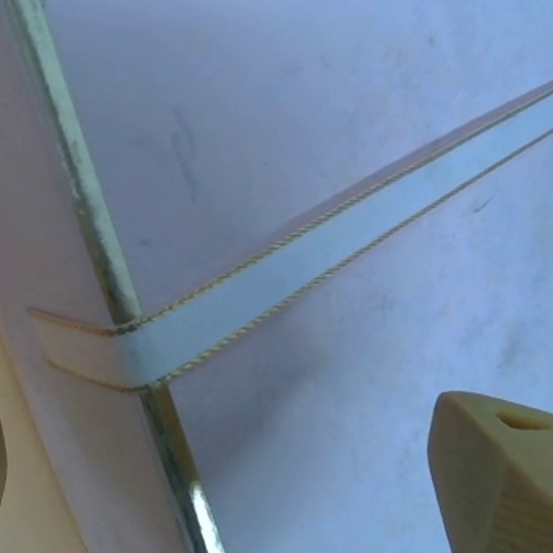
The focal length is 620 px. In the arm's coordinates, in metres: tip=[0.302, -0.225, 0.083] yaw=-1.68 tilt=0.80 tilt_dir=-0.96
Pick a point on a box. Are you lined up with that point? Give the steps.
Box: pixel (339, 141)
Spot straight below the gripper: (211, 423)
Error right in the picture ~ 0.020 m
Error up in the picture ~ 0.044 m
Picture right, in the arm's axes = (cos(yaw), sin(yaw)) = (cos(-1.68), sin(-1.68)) = (-0.109, -0.994)
Picture up, in the arm's axes = (-sin(yaw), cos(yaw)) = (0.994, -0.109)
Move = error right * picture right + error up * picture up = 0.020 * (-0.109, -0.994) + 0.044 * (0.994, -0.109) = (0.042, -0.025) m
New position = tip + move = (0.302, -0.225) + (0.042, -0.025) = (0.344, -0.250) m
Distance to move = sqrt(0.042**2 + (-0.025)**2) = 0.049 m
Lined up (within 0.02 m)? 0.049 >= 0.02, so no
